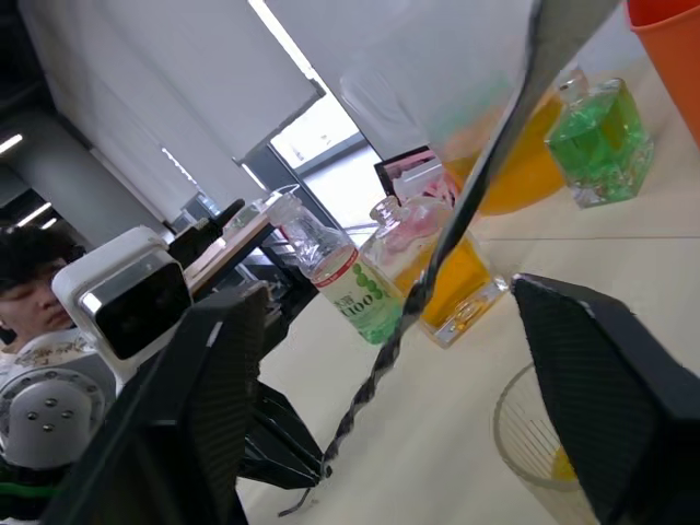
[request] Where in the image do you see a square bottle, and how far from the camera (in inches)?
[reply] (459, 279), 16 inches
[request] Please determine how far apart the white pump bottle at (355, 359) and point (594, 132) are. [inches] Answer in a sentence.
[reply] I can't spot any white pump bottle.
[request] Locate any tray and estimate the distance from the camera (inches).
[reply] I can't see the tray here.
